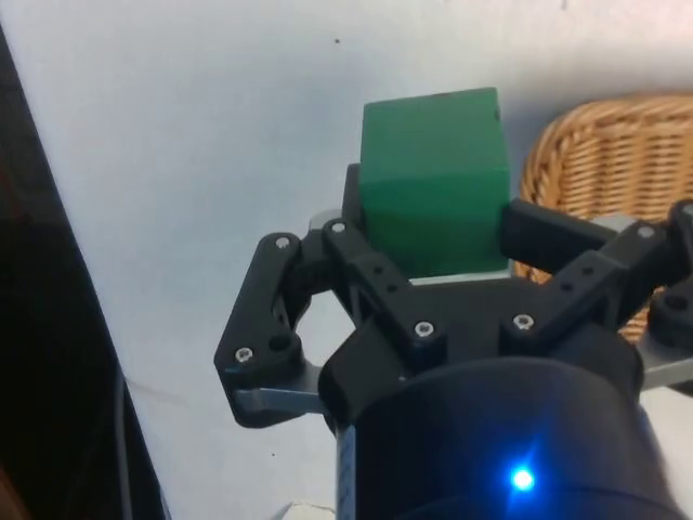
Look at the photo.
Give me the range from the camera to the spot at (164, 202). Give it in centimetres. About 42.6 cm from the camera.
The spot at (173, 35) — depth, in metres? It's about 0.350 m away.
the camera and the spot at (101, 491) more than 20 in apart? Yes.
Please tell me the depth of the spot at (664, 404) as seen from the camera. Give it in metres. I'd estimate 0.531 m.
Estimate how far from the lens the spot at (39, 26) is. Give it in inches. Estimated at 13.9 in.
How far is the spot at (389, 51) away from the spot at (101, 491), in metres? Just about 0.984 m.
